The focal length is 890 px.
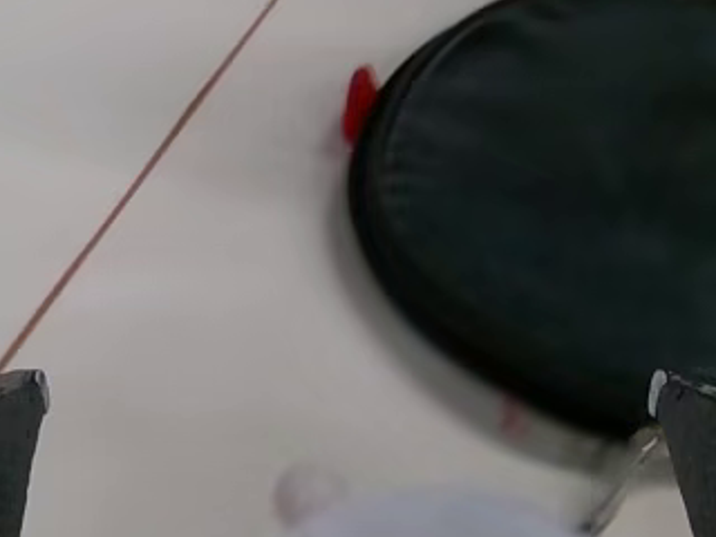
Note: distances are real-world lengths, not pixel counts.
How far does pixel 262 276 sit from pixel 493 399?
0.231 feet

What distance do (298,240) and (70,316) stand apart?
6.6cm

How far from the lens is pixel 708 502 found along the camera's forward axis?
0.092 metres

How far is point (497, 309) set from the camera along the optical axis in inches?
8.56

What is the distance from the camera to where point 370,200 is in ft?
0.794

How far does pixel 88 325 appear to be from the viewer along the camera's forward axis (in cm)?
22.9

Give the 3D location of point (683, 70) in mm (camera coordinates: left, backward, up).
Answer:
(-97, -278, 59)

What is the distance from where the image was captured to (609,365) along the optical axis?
0.206m

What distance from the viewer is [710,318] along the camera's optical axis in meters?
0.214

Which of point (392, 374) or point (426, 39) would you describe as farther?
point (426, 39)

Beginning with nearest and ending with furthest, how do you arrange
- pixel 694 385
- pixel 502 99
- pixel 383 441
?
1. pixel 694 385
2. pixel 383 441
3. pixel 502 99

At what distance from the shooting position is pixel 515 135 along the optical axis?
262 millimetres

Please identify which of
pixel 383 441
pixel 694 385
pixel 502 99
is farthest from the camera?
pixel 502 99

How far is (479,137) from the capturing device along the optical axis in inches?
10.31

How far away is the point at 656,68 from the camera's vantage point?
11.01 inches

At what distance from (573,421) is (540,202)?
6.8cm

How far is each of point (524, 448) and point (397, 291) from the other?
0.051 meters

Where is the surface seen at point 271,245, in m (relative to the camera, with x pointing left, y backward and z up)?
(0.024, -0.245, 0.006)

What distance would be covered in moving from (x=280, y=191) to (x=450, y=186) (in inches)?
1.94

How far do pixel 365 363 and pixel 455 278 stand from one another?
0.102 feet

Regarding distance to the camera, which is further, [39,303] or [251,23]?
[251,23]

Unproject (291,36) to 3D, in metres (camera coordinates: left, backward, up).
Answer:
(0.024, -0.313, 0.080)
